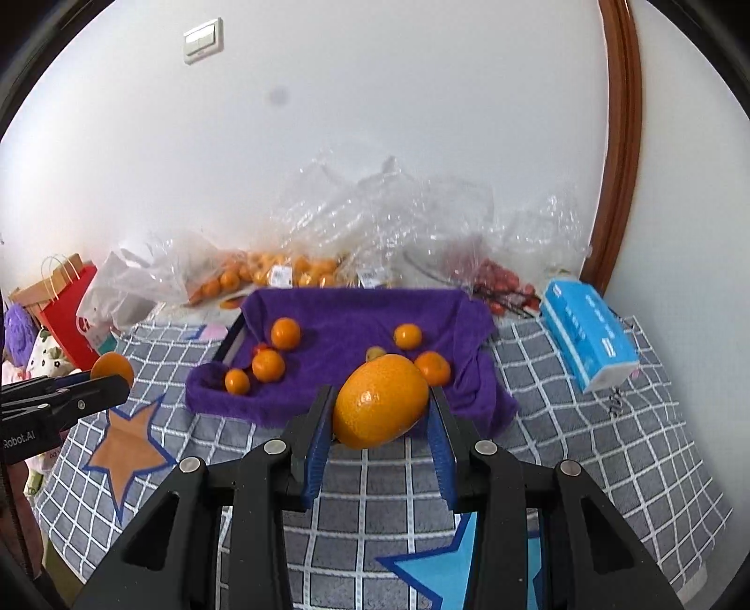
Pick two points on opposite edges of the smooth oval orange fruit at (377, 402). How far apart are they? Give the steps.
Actual size: about 3.0 cm
Edge pixels: (356, 369), (398, 436)
Size in the image = sqrt((398 - 356)^2 + (436 - 369)^2) = 79 px
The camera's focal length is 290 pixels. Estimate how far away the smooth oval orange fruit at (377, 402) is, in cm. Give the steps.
Depth = focal length * actual size / size in the image = 290 * 3.0 / 79 = 11.0 cm
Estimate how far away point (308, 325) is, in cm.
40.6
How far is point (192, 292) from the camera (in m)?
0.434
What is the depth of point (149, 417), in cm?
27.7
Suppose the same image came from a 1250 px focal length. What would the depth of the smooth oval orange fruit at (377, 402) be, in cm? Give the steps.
Depth = focal length * actual size / size in the image = 1250 * 3.0 / 79 = 47.5 cm
